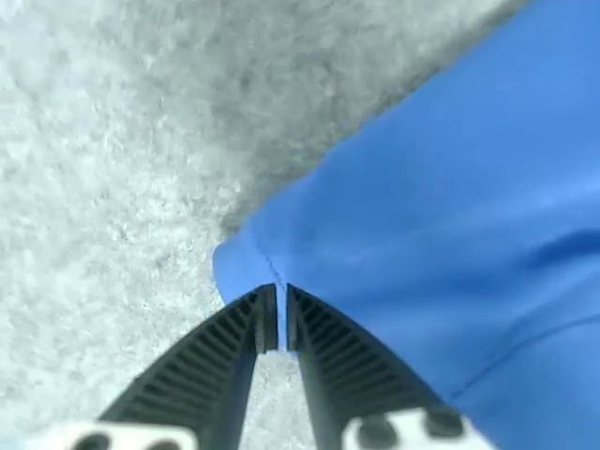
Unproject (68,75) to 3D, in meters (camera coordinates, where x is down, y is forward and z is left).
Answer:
(-0.055, 0.155, 0.084)

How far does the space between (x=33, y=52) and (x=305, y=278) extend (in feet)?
0.418

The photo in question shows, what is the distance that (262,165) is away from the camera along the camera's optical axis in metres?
0.161

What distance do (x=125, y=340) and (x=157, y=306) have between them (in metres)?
0.024

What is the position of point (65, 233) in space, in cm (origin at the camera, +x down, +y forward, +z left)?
(0.3, 17.4, 9.6)

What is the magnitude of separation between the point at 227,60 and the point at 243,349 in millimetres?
101

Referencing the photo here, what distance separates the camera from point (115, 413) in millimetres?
80

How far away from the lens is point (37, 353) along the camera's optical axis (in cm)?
19.3

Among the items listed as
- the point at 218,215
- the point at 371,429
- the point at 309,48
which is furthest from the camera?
the point at 218,215

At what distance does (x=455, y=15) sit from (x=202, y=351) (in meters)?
0.131

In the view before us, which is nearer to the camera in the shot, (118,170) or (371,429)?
(371,429)

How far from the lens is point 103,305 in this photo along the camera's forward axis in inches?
7.24

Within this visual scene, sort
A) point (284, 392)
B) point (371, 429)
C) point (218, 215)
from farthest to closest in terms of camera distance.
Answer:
1. point (284, 392)
2. point (218, 215)
3. point (371, 429)

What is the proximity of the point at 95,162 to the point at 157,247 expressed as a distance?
0.041 meters

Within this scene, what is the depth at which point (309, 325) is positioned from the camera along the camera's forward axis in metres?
0.110

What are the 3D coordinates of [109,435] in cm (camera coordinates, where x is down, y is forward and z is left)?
(3.5, 7.1, 3.2)

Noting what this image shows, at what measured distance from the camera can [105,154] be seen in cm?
16.3

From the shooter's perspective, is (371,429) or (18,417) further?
(18,417)

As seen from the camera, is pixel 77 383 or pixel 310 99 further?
pixel 77 383

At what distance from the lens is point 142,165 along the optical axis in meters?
0.164

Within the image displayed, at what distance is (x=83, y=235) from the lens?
0.572ft

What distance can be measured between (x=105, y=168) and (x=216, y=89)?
5.4 cm

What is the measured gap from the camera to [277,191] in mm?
165
